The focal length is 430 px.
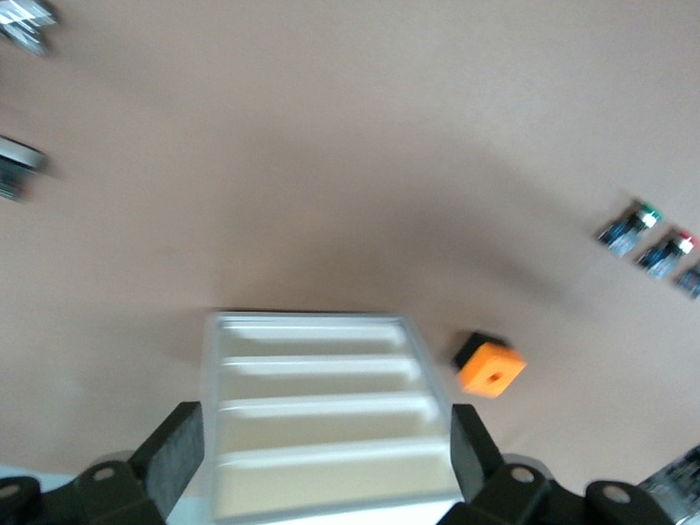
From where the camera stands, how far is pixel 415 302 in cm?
65.4

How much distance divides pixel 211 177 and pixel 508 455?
87.1 cm

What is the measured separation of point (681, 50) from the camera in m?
0.50

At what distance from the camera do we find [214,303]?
588 mm

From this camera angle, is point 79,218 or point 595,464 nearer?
point 79,218

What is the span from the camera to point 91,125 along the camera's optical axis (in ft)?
1.43

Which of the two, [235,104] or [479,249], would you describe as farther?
[479,249]

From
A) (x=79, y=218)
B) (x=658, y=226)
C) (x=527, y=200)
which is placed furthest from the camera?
(x=658, y=226)

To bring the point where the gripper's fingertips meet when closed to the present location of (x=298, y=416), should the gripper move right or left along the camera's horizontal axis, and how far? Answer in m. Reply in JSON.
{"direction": "left", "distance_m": 0.053}

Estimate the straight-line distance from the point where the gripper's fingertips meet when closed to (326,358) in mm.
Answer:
399

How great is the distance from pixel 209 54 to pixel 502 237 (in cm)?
44.2

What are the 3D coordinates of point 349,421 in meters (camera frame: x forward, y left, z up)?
(0.487, 0.005, -0.178)

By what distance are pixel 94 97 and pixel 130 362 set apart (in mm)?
373

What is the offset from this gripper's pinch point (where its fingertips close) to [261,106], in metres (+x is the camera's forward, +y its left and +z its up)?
(0.292, 0.089, 0.236)

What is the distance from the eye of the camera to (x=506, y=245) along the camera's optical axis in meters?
0.62

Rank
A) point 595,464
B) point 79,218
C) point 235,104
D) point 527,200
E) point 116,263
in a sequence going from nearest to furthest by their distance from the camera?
point 235,104
point 79,218
point 116,263
point 527,200
point 595,464

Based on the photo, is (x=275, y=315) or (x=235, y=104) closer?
(x=235, y=104)

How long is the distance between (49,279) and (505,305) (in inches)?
25.66

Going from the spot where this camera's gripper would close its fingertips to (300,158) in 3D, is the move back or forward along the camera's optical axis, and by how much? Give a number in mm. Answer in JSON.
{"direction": "forward", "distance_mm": 332}

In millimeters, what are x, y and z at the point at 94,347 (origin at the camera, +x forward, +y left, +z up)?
(591, 364, -113)

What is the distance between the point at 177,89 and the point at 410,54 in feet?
0.81

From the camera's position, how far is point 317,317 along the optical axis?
615 millimetres

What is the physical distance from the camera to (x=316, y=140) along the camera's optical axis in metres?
0.49

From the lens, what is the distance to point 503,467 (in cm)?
11.1

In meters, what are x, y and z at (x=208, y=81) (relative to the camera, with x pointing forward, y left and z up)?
(0.433, 0.149, 0.191)

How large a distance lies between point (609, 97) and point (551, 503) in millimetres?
566

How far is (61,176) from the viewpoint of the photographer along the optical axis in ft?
1.51
